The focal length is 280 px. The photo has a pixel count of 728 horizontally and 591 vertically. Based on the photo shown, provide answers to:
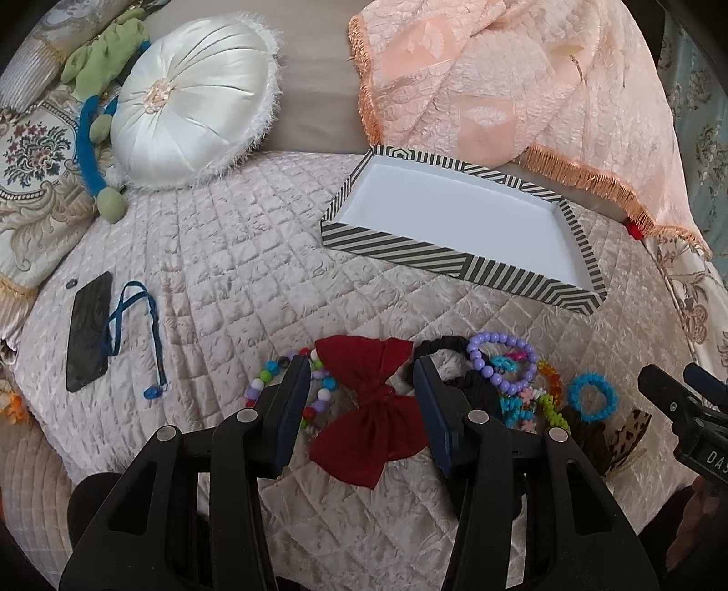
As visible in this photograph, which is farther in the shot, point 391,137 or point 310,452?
point 391,137

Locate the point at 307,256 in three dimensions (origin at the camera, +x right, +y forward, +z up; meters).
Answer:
(-0.056, 0.293, 0.045)

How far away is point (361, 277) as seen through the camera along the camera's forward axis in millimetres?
275

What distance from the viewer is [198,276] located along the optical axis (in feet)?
0.89

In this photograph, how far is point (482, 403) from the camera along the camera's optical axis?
170mm

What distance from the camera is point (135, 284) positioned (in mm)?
215

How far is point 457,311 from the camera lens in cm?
25.4

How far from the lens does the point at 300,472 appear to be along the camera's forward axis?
162 mm

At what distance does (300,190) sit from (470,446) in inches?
15.41

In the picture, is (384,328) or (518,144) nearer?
(384,328)

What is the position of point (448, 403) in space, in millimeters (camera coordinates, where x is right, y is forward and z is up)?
(29, 85, -35)

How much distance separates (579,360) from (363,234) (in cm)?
25.8

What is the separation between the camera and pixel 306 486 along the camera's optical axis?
156 millimetres

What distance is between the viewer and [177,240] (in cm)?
30.9

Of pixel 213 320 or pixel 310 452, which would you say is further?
pixel 213 320

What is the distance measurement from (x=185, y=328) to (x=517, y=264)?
1.184 feet

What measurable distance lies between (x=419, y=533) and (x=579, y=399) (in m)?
0.18
